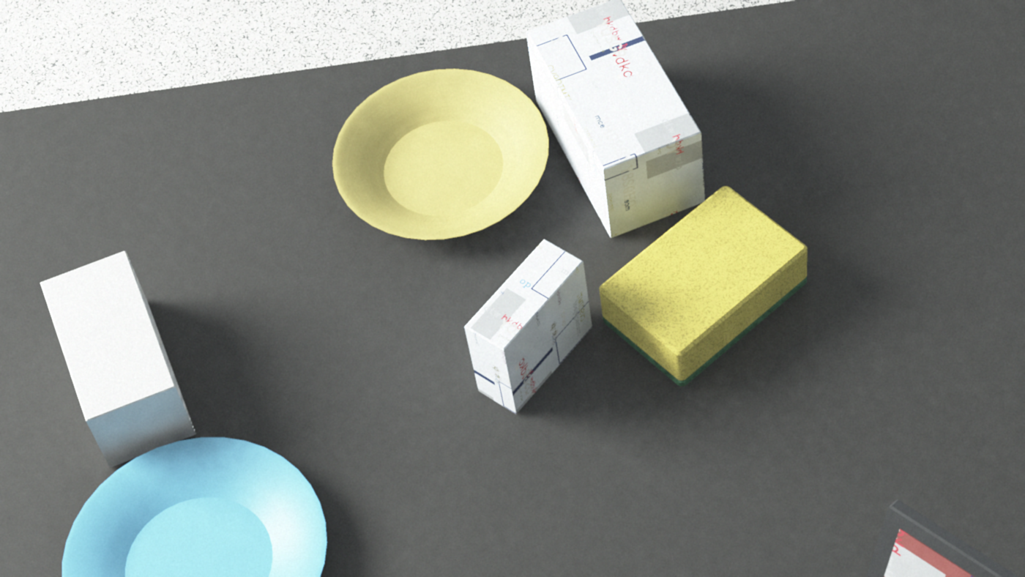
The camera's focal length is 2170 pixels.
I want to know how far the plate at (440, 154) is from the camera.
About 1.48 metres.

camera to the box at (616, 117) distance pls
About 1.39 metres.

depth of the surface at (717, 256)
About 1.36 metres.

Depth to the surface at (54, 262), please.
About 1.46 metres.

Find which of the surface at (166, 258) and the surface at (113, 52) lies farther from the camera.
The surface at (113, 52).

